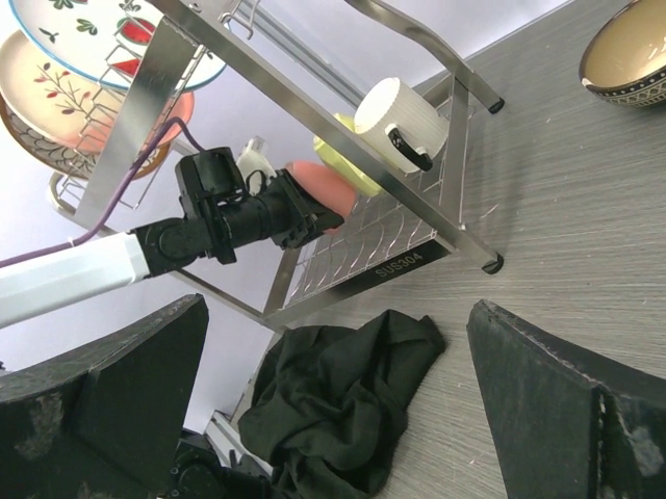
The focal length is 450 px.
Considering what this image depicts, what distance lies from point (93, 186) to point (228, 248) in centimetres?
16.1

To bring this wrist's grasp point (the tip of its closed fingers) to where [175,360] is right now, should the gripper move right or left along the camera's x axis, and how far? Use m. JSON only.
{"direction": "left", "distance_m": 0.044}

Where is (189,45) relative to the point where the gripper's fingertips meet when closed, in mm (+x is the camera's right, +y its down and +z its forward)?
(-104, -168, 179)

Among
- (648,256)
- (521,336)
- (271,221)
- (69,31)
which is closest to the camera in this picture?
(521,336)

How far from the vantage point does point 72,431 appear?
3.06 inches

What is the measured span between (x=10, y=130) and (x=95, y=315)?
33.4 centimetres

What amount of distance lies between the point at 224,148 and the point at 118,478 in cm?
47.5

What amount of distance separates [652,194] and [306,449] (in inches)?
14.62

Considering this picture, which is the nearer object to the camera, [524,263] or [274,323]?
[524,263]

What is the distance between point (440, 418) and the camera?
412 millimetres

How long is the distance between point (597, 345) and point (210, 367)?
0.69 metres

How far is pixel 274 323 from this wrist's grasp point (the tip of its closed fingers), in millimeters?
570

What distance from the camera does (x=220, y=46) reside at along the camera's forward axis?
32.6cm

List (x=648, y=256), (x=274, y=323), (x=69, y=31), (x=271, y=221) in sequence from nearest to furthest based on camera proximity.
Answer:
(x=648, y=256) < (x=69, y=31) < (x=271, y=221) < (x=274, y=323)

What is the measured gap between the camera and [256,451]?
17.34 inches

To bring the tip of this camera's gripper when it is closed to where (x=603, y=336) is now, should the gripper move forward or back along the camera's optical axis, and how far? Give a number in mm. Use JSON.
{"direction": "forward", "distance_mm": 179}

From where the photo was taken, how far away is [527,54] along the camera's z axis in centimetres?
61.1

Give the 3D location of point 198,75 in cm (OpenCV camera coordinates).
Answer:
(-13.4, -17.4, 45.3)

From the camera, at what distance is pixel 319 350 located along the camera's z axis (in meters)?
0.54

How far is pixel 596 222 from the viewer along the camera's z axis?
38.3 cm

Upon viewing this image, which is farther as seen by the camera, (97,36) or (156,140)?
(156,140)

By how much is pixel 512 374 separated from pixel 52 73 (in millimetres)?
594

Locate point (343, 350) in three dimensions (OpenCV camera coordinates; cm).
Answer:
(1.2, 11.3, 49.8)

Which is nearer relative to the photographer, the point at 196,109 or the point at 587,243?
the point at 587,243

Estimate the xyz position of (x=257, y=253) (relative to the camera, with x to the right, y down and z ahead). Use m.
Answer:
(-0.147, 0.007, 0.887)

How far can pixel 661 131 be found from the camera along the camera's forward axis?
375 millimetres

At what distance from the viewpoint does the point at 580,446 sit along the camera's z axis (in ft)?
0.26
